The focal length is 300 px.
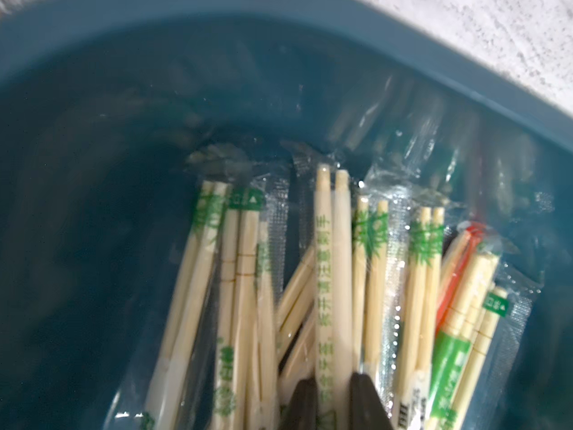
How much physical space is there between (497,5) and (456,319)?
115mm

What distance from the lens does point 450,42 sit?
108 millimetres

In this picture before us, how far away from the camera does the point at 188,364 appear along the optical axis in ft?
0.296

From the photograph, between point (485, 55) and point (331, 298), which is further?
point (485, 55)

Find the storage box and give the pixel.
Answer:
(494, 84)

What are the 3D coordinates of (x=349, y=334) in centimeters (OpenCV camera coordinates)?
(1.8, 3.1, 8.3)

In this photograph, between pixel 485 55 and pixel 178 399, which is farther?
pixel 485 55

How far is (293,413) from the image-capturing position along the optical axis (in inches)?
2.96

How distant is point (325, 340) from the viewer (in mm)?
83

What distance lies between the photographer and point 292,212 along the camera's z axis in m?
0.097

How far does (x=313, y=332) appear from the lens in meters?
0.091

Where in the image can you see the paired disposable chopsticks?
[339, 267]

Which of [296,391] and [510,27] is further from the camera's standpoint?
[510,27]

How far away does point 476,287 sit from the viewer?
0.313 feet

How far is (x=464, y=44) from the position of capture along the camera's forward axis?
10.8 centimetres

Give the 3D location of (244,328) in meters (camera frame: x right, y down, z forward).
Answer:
(-0.011, 0.030, 0.089)

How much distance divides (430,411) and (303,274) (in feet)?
0.201

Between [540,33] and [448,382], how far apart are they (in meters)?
0.135
